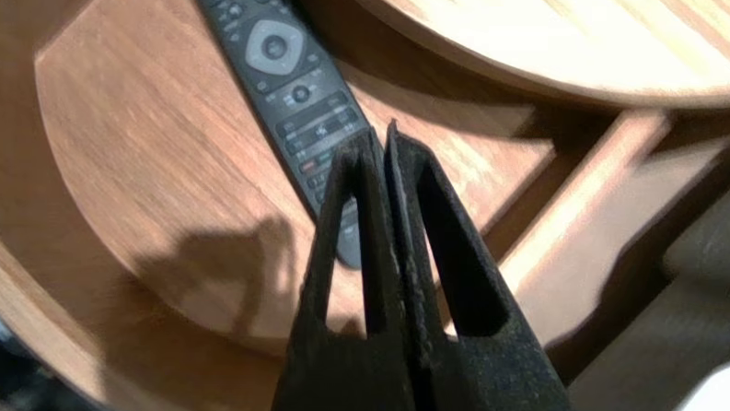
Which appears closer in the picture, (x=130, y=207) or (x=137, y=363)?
(x=137, y=363)

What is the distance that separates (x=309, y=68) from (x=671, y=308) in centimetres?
52.3

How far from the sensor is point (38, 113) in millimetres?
305

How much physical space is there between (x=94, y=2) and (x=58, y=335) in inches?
8.11

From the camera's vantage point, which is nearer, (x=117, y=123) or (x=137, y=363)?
(x=137, y=363)

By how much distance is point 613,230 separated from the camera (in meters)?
0.813

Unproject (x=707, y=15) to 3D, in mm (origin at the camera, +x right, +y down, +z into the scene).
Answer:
(133, -74, 236)

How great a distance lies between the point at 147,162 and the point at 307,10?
0.125 m

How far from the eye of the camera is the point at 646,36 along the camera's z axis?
234 mm

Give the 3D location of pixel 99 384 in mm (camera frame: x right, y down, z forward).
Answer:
(-92, 62, 203)

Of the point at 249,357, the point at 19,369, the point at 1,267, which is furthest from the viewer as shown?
the point at 19,369

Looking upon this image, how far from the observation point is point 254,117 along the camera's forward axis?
325 millimetres

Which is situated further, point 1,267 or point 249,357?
point 249,357

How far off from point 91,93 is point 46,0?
5.4 centimetres

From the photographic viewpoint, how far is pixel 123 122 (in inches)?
12.47

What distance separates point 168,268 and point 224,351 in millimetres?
55

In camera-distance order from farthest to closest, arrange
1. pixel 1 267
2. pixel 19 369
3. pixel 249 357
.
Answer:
pixel 19 369, pixel 249 357, pixel 1 267

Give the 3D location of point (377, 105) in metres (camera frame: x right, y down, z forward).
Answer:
(0.007, -0.057, 0.336)

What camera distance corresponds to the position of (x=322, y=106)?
1.050 ft

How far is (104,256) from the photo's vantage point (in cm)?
29.9

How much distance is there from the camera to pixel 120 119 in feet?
1.038

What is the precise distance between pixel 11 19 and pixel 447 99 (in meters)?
0.236

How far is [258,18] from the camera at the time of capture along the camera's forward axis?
1.047ft
